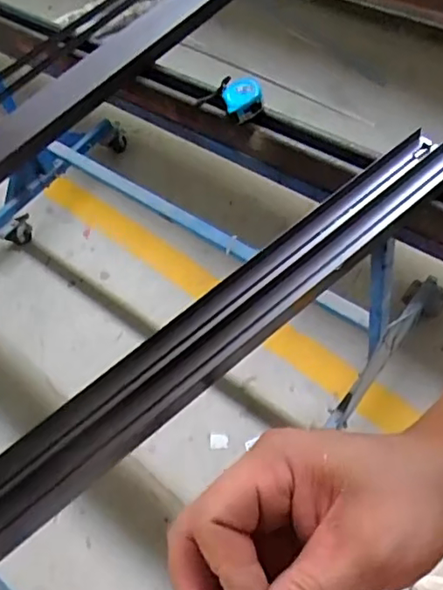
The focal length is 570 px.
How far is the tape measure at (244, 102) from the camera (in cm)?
96.5
